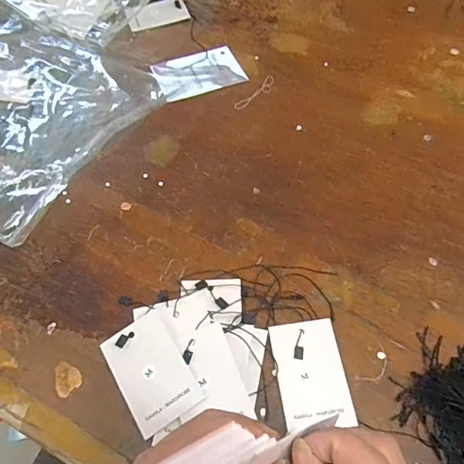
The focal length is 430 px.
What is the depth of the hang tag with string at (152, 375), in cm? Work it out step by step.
Endpoints: (121, 330), (174, 421)
Real size ≈ 7.9 cm
Size in the image = √((174 − 121)² + (421 − 330)²) = 105 px
Depth = focal length × real size / size in the image = 430 × 7.9 / 105 = 32.4 cm
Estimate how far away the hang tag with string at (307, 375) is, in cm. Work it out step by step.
Endpoints: (319, 318), (340, 427)
Real size ≈ 8.4 cm
Size in the image = √((340 − 319)² + (427 − 318)²) = 111 px
Depth = focal length × real size / size in the image = 430 × 8.4 / 111 = 32.5 cm
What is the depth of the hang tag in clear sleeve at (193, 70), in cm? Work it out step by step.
Endpoints: (158, 86), (239, 64)
Real size ≈ 10.0 cm
Size in the image = √((239 − 158)² + (86 − 64)²) = 84 px
Depth = focal length × real size / size in the image = 430 × 10.0 / 84 = 51.2 cm
